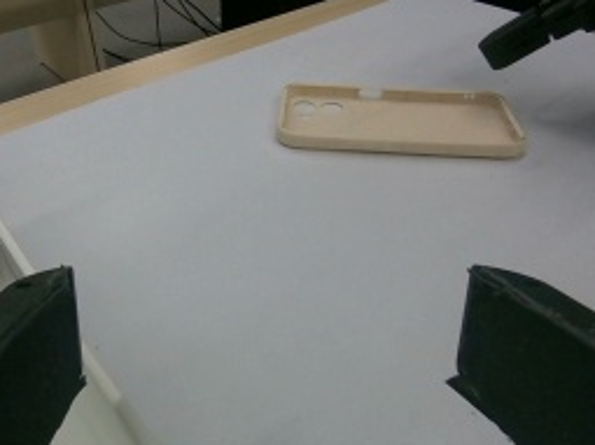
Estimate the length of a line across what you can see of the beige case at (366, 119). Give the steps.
Physical size: about 17.0 cm
Edges: (281, 116), (519, 125)
Apparent size = sqrt((519 - 281)^2 + (125 - 116)^2) = 238 px
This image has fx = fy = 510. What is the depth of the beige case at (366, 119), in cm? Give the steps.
Distance = focal length * physical size / apparent size = 510 * 17.0 / 238 = 36.4 cm
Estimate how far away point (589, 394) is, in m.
0.07
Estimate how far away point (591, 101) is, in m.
0.40
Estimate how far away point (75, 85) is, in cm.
49.7
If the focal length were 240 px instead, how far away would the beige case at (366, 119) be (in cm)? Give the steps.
Distance = focal length * physical size / apparent size = 240 * 17.0 / 238 = 17.1 cm
